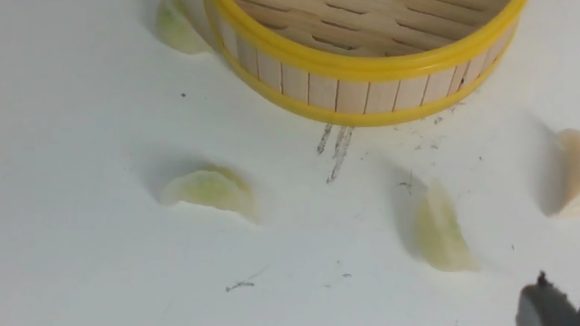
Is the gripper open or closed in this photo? This cannot be determined.
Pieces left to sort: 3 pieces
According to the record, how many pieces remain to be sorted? 3 pieces
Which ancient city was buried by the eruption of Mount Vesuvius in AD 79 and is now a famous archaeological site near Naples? Pompeii
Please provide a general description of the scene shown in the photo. A round, slatted basket resembling a bamboo steamer, with yellow bands, stands on a white surface. Several pale green and whitish pieces, possibly dumplings, are scattered around it. A dark object, possibly part of the gripper, is partly visible in the lower right corner.
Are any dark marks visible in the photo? Yes, dark marks are visible.
Would you say the spot at pixel (16, 11) is behind the steamer at (363, 67), depth-wise, from the camera's view? Write 1 for yes and 0 for no. 1
